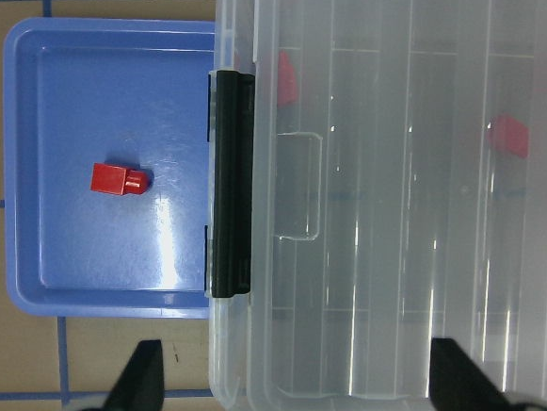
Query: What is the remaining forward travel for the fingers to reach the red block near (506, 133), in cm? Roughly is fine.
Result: 19
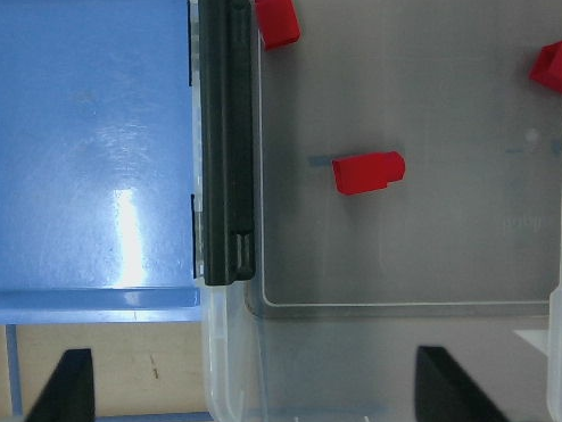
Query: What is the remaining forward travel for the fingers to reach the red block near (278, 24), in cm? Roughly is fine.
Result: 31
